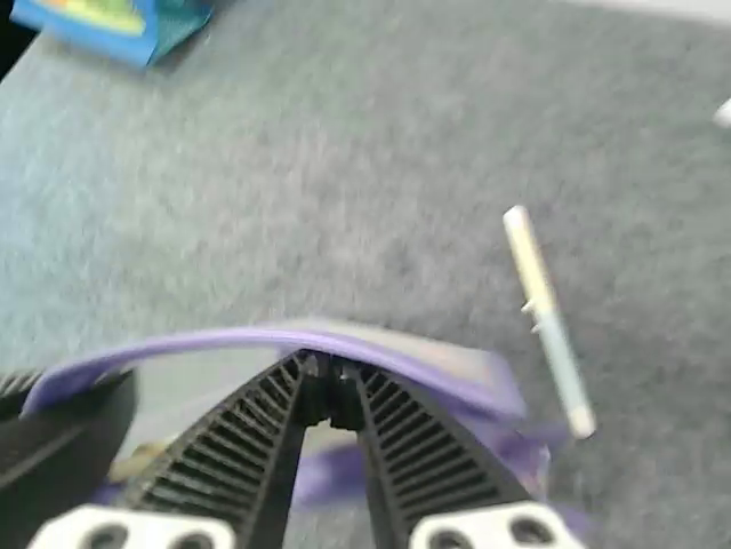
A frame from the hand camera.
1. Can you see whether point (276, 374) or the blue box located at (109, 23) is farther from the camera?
blue box located at (109, 23)
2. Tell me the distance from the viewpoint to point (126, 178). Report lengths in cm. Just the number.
47.5
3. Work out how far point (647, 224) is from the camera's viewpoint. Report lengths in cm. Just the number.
32.0
